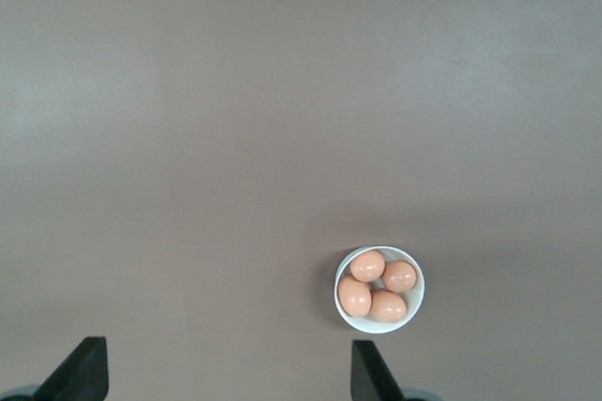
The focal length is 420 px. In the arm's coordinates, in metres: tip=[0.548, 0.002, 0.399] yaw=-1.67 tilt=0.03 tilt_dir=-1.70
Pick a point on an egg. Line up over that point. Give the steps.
Egg: at (355, 292)
Going straight down, the gripper lands at: (240, 207)
Offset right in the image: about 0.145 m
Offset up in the image: about -0.107 m
Image right, in the arm's axes = (cos(yaw), sin(yaw)) = (cos(-1.67), sin(-1.67)) = (-0.099, -0.995)
Image up, in the arm's axes = (-sin(yaw), cos(yaw)) = (0.995, -0.099)
Move = offset right * image right + offset up * image up = 0.145 * (-0.099, -0.995) + (-0.107) * (0.995, -0.099) = (-0.121, -0.134) m
Target = tip + move = (0.548, 0.002) + (-0.121, -0.134) = (0.427, -0.132) m
Length of the move = sqrt((-0.121)^2 + (-0.134)^2) = 0.181 m
Lined up already (within 0.02 m)? 0.181 >= 0.02, so no
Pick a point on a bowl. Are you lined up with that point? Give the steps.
Bowl: at (367, 324)
Going straight down, the gripper lands at: (240, 207)
Offset right in the image: about 0.164 m
Offset up in the image: about -0.153 m
Image right, in the arm's axes = (cos(yaw), sin(yaw)) = (cos(-1.67), sin(-1.67)) = (-0.099, -0.995)
Image up, in the arm's axes = (-sin(yaw), cos(yaw)) = (0.995, -0.099)
Move = offset right * image right + offset up * image up = 0.164 * (-0.099, -0.995) + (-0.153) * (0.995, -0.099) = (-0.168, -0.148) m
Target = tip + move = (0.548, 0.002) + (-0.168, -0.148) = (0.380, -0.146) m
Length of the move = sqrt((-0.168)^2 + (-0.148)^2) = 0.224 m
Lined up (within 0.02 m)? 0.224 >= 0.02, so no
